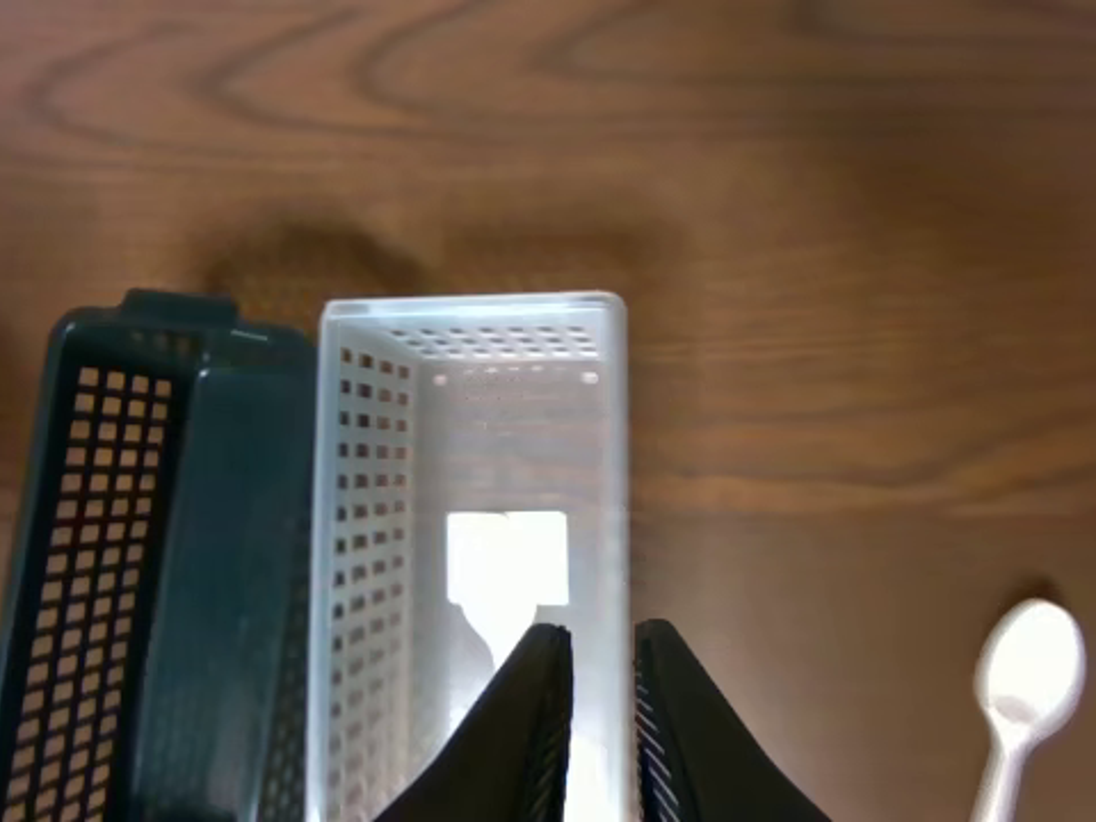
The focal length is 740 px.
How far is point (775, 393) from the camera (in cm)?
36.6
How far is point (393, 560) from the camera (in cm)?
35.8
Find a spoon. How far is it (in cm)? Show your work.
Pixel: (1030, 670)
Edges: (982, 709), (1071, 711)
Size in the image = √((1071 - 982)² + (711 - 709)²) = 89 px
Physical size ≈ 3.9 cm
Distance = focal length × physical size / size in the image = 740 × 3.9 / 89 = 32.4 cm
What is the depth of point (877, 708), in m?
0.346
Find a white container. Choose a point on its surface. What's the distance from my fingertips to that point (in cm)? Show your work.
Where the fingertips would meet: at (587, 679), depth ≈ 9.5 cm
White container: at (471, 387), depth ≈ 38.2 cm
Forward = object depth - fingertip depth = 38.2 - 9.5 = 28.7 cm
Right of the fingertips ≈ -6.0 cm
Down from the fingertips ≈ -4.5 cm
Straight-line distance = √(forward² + right² + down²) = √(28.7² + (-6.0)² + (-4.5)²) = 29.7 cm
